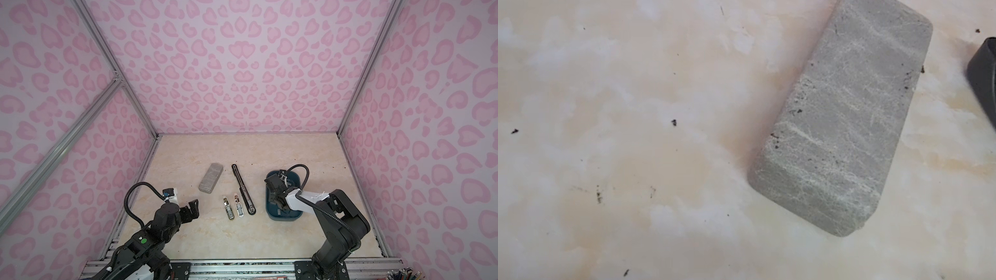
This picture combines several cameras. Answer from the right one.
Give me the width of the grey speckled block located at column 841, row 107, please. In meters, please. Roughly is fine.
roughly 0.06 m

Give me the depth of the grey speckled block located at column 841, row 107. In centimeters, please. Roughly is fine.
roughly 24 cm

